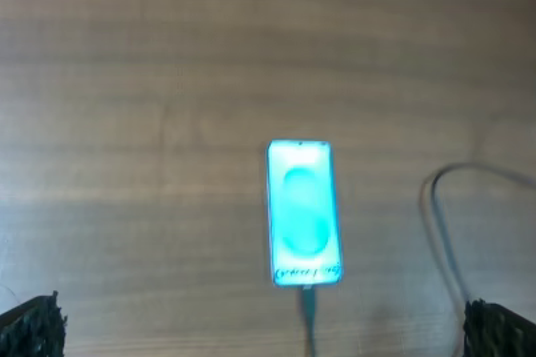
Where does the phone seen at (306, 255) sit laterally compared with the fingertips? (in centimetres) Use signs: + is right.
+3.3
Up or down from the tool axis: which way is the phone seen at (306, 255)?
down
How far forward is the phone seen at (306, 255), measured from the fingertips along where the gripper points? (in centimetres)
27.9
